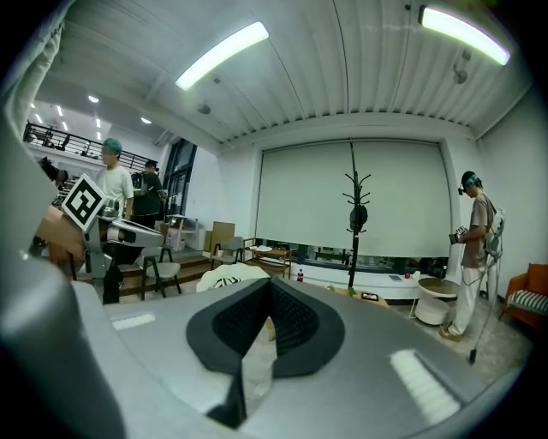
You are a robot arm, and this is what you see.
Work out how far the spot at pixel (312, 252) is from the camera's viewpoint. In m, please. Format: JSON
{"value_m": 2.17}

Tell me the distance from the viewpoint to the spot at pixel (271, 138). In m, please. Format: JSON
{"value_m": 2.19}

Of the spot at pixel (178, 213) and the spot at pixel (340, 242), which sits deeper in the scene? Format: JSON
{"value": "spot at pixel (178, 213)"}

